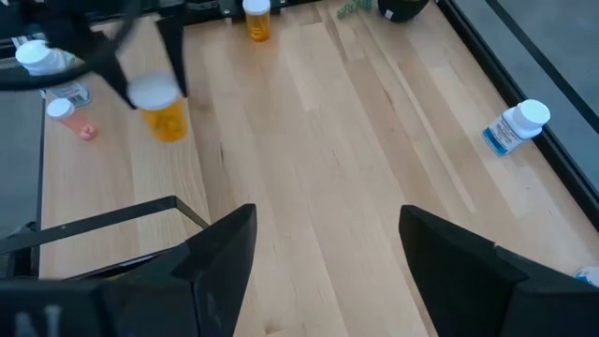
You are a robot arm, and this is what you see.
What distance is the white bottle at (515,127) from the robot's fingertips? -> I estimate 43.8 centimeters.
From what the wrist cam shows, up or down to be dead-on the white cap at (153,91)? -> Nudge it up.
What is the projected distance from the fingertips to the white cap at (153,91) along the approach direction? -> 18.9 centimeters or so.
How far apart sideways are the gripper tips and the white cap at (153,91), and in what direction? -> Close to 14.7 centimeters left.
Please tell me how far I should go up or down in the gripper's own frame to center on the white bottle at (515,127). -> You'd move 4.5 centimeters down.
